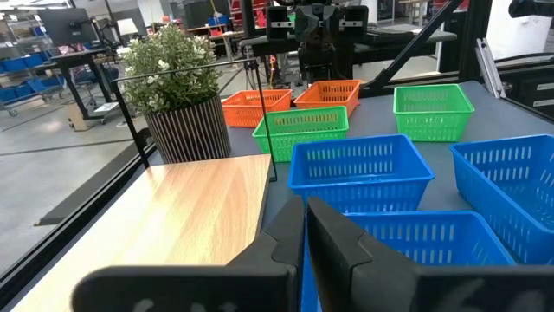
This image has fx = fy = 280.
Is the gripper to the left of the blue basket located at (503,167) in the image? Yes
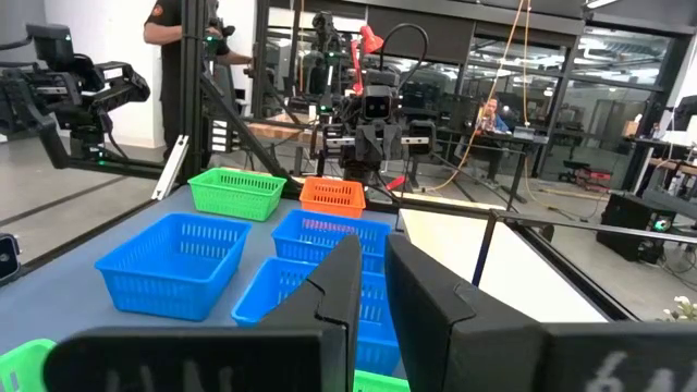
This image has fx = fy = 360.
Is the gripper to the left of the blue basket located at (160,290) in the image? No
